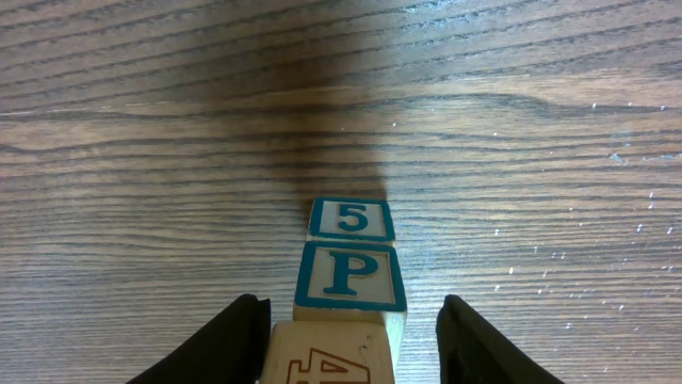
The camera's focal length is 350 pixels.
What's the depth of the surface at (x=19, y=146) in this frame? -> Approximately 134 millimetres.
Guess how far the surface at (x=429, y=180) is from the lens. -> Approximately 137 millimetres.
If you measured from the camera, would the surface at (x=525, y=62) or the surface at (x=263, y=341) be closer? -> The surface at (x=263, y=341).
